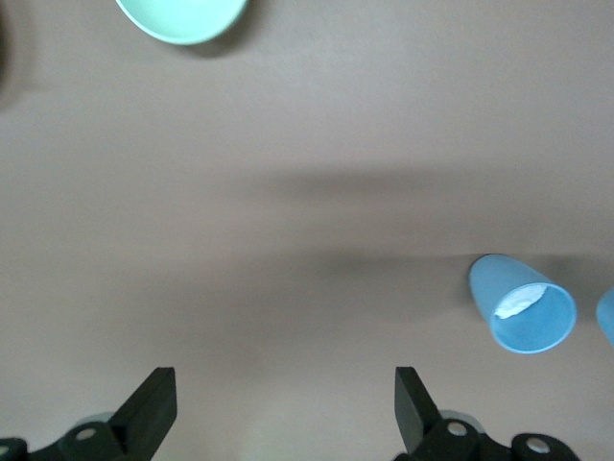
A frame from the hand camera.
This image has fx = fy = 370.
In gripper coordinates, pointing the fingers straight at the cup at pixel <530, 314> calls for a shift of 247 millimeters to the right and 44 millimeters down.
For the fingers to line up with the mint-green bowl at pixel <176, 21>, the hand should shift 122 millimeters to the left.
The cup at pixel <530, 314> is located 340 millimeters from the end effector's fingertips.
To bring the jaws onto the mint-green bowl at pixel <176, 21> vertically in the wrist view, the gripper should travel 254 millimeters up.
